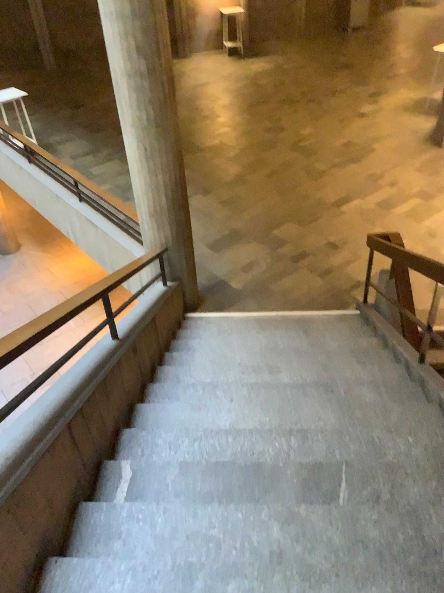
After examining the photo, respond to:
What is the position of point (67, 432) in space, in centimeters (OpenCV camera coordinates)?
(-67, 59, 222)

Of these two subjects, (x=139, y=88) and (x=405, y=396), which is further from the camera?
(x=139, y=88)

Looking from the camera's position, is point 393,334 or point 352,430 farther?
point 393,334

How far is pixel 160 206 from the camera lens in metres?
4.92

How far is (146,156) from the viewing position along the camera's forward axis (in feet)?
15.6

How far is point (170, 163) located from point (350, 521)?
3567 mm

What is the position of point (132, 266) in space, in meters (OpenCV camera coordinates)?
(-0.62, -0.20, 3.52)

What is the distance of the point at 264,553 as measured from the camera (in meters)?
1.95

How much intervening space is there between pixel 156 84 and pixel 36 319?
2885 millimetres

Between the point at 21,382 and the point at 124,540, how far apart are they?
2.51ft

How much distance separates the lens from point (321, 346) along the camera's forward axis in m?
4.38

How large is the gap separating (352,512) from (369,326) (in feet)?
9.48

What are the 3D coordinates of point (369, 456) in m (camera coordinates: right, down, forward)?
(0.76, 0.82, 2.61)

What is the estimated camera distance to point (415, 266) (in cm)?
371

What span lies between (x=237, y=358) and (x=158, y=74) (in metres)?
2.49

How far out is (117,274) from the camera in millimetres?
3324

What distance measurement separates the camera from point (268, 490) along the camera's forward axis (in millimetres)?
2354

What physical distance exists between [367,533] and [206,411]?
1.35 m

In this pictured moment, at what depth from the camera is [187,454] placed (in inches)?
106

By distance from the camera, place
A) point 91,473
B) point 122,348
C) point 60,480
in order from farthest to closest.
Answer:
point 122,348 → point 91,473 → point 60,480

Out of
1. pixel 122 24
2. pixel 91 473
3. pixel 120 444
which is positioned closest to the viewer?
pixel 91 473

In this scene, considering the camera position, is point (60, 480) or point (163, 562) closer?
point (163, 562)

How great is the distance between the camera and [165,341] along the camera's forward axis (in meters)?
4.55
